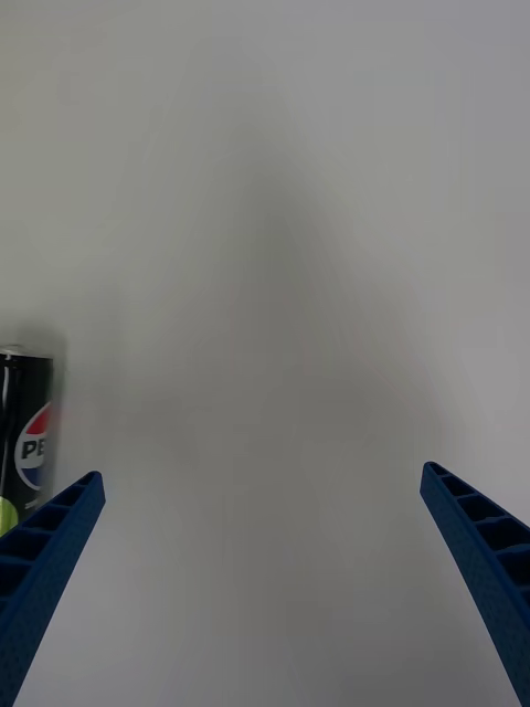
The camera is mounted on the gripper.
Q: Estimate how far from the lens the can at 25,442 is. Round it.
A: 22cm
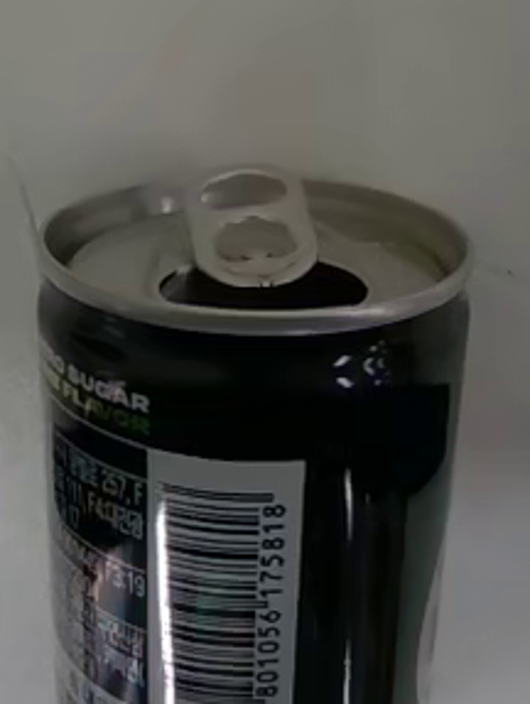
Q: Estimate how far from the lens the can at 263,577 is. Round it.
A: 10cm
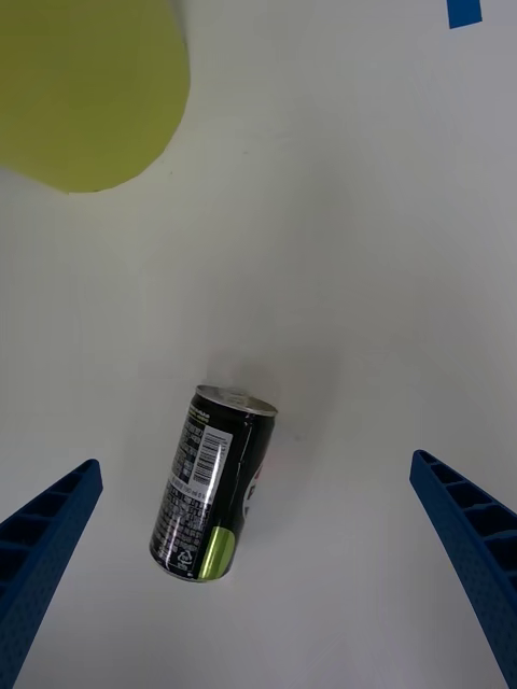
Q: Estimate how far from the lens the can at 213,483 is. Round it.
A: 23cm
